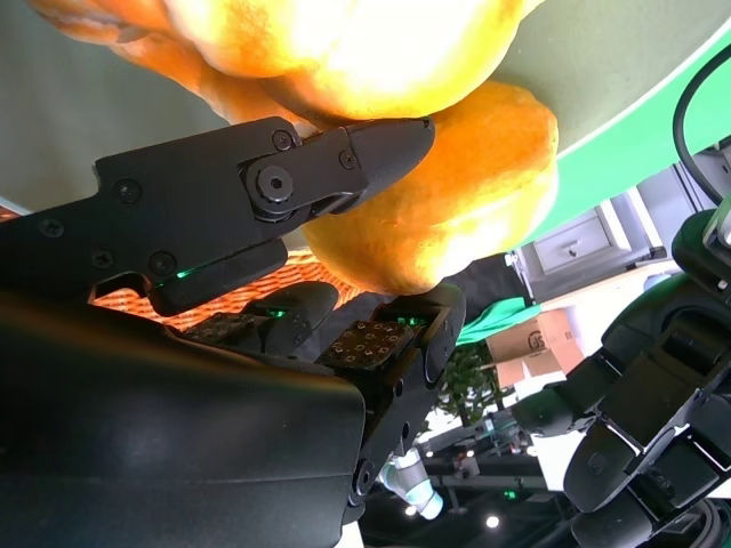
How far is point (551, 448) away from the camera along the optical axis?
8.538ft

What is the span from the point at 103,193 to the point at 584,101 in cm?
16.0

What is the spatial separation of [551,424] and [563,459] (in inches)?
106.65

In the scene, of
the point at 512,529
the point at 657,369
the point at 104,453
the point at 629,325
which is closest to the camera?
the point at 104,453

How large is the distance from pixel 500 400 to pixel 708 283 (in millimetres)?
4860

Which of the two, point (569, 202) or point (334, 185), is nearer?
point (334, 185)

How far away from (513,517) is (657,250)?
12.889ft

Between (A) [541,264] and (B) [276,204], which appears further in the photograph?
(A) [541,264]

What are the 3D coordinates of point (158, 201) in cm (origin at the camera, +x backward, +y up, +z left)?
(-6.8, 1.1, 3.3)

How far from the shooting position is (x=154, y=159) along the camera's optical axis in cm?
6.8

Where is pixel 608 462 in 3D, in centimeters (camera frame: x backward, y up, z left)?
(-19.7, -8.5, -10.7)

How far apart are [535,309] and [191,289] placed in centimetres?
134.5

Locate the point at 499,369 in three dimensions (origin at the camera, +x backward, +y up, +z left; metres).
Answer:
(-2.451, -0.533, -0.713)

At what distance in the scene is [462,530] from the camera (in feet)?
15.018

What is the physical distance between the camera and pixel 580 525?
203 mm

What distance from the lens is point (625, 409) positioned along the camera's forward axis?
0.199m

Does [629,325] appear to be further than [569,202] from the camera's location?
No

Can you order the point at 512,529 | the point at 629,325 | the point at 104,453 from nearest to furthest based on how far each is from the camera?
the point at 104,453 → the point at 629,325 → the point at 512,529

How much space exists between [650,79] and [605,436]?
0.494 feet

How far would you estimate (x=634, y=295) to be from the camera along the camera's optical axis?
201.2 cm

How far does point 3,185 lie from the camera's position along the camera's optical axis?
0.104 meters

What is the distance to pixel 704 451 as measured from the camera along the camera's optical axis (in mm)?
215

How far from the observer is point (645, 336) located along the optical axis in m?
0.242
